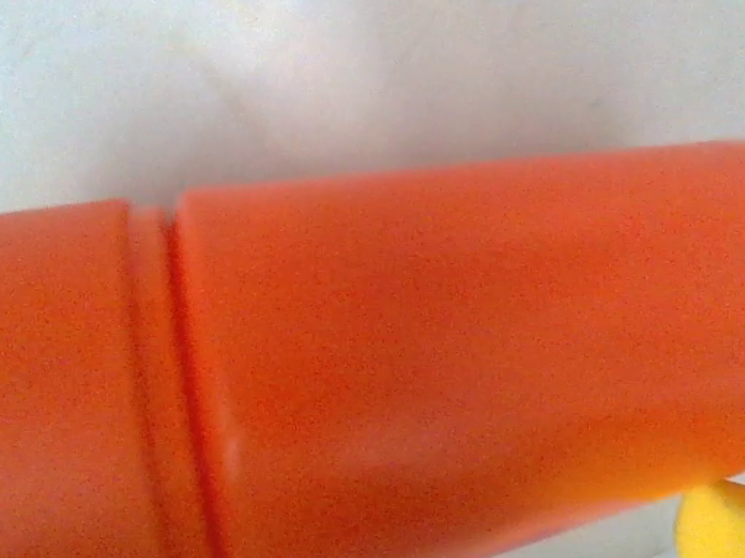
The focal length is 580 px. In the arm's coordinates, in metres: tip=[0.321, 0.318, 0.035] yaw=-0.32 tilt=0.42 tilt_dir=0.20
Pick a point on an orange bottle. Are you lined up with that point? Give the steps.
Orange bottle: at (415, 387)
Going straight down, the gripper lands at: (357, 451)
Gap right in the picture ≈ -0.007 m, ignoring height (the point only appears right of the landing spot because of the viewpoint)
Gap up in the picture ≈ 0.031 m
Picture right, in the arm's axes = (cos(yaw), sin(yaw)) = (cos(-0.32), sin(-0.32)) = (0.949, -0.315)
Picture up, in the arm's axes = (-sin(yaw), cos(yaw)) = (0.315, 0.949)
Move = gap right · picture right + gap up · picture up = -0.007 · (0.949, -0.315) + 0.031 · (0.315, 0.949) = (0.003, 0.032) m
Target = tip + move = (0.321, 0.318) + (0.003, 0.032) = (0.324, 0.350) m
Distance to move = √(0.003² + 0.032²) = 0.032 m
Lined up (within 0.02 m)? 0.032 ≥ 0.02, so no
